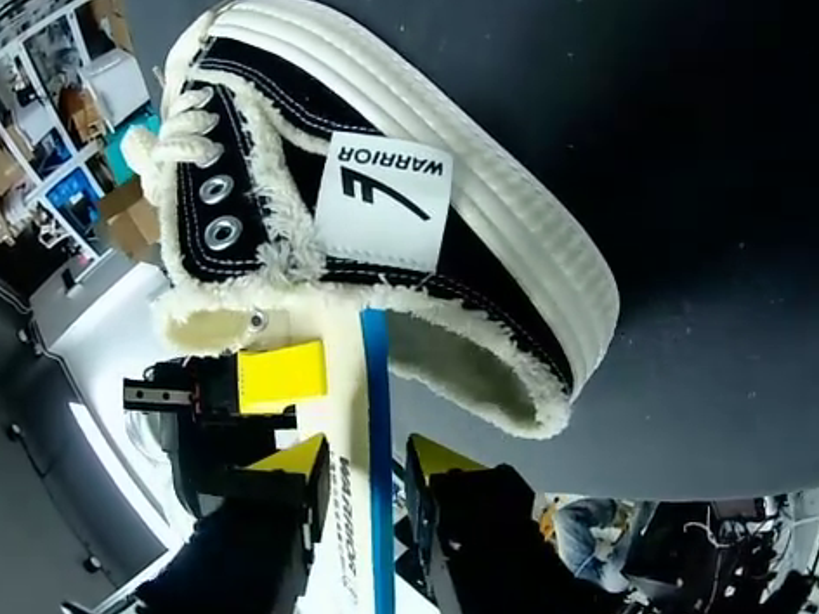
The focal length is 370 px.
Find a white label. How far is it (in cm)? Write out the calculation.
Pixel: (384, 193)
Edge pixels: (320, 189), (446, 212)
Apparent span = √((446 - 320)² + (212 - 189)²) = 128 px
Physical span ≈ 3.4 cm
Distance from the camera = focal length · physical span / apparent span = 370 · 3.4 / 128 = 9.8 cm
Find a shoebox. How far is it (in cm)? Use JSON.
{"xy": [131, 217], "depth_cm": 162.9}
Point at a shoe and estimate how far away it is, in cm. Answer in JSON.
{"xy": [304, 156], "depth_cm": 10.3}
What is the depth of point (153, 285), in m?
3.125
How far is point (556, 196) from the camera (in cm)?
10.5
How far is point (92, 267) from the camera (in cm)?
287.2
